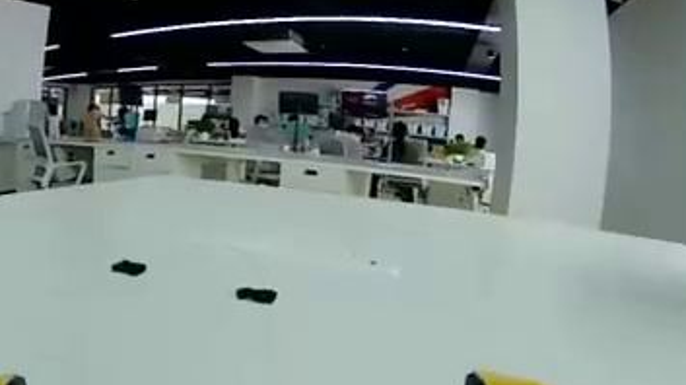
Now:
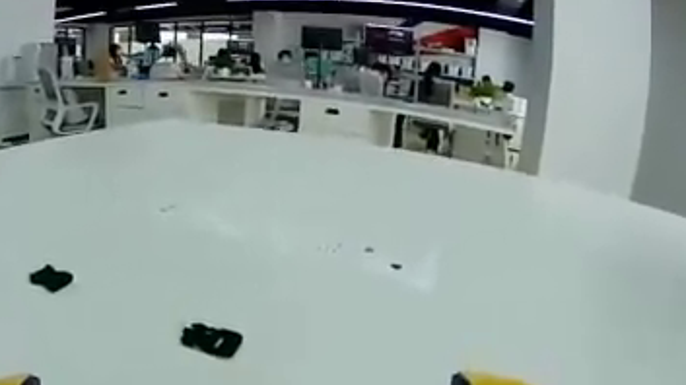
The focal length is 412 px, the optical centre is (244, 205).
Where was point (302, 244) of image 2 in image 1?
[304, 252]
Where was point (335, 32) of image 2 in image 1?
[311, 97]
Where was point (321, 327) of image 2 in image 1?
[327, 291]
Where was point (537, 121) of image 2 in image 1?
[505, 171]
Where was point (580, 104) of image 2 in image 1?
[544, 152]
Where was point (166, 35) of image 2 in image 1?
[146, 99]
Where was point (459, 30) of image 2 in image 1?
[431, 90]
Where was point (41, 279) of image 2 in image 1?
[122, 268]
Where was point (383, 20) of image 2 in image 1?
[358, 84]
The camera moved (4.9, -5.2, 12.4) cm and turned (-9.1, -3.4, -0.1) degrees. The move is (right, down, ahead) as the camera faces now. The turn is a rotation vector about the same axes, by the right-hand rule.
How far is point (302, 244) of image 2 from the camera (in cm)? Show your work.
Match in image 1: (304, 252)
Lens distortion: small
Corrected for the turn = (304, 252) rotated by (9.1, 3.4, 0.1) degrees = (329, 187)
Shift in y = 187 - 244 = -57 px
Pixels from centre = 187 - 205 = -18 px
Depth = (focal length * move down - pixels from centre * move ahead) / shift = (412 * (-5.2) - (-18) * 12.4) / (-57) = (-2142.4 - (-223.2)) / (-57) = -1919.2 / (-57) = 33.7 cm
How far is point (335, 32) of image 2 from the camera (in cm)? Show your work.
Match in image 1: (311, 97)
Lens distortion: too large to triangulate
Depth by eye: about 454.1 cm
